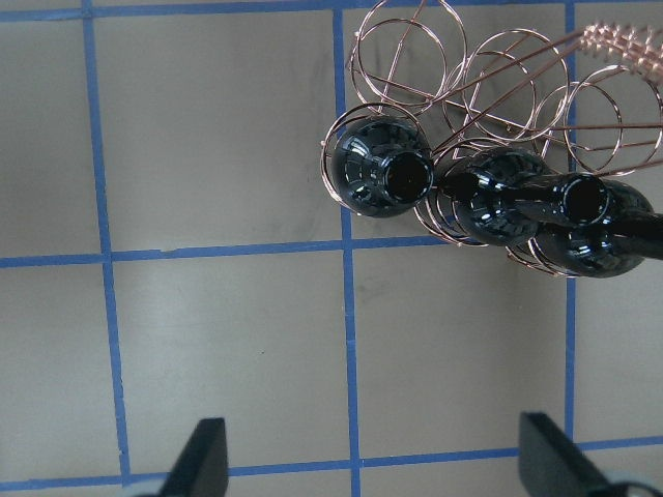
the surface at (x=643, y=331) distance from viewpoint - 0.519 metres
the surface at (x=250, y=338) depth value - 0.500 metres
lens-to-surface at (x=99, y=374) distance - 0.497 metres
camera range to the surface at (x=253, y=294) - 0.495 metres
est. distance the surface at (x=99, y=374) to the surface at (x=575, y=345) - 0.505 metres
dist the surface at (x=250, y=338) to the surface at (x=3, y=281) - 0.255 metres
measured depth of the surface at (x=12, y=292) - 0.484 metres
